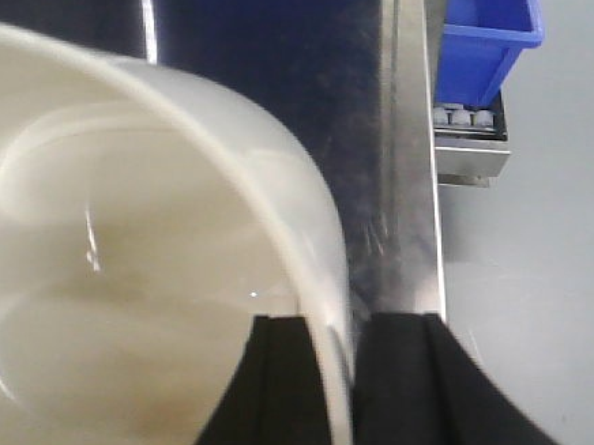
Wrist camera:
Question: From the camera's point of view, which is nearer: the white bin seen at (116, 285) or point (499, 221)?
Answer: The white bin seen at (116, 285) is closest.

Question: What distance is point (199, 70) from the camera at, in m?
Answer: Estimated at 0.353 m.

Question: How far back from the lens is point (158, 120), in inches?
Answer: Depth: 6.8 in.

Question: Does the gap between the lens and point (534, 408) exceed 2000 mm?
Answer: No

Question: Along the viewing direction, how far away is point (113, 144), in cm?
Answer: 17.2 cm.

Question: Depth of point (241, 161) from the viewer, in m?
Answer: It's roughly 0.103 m from the lens.

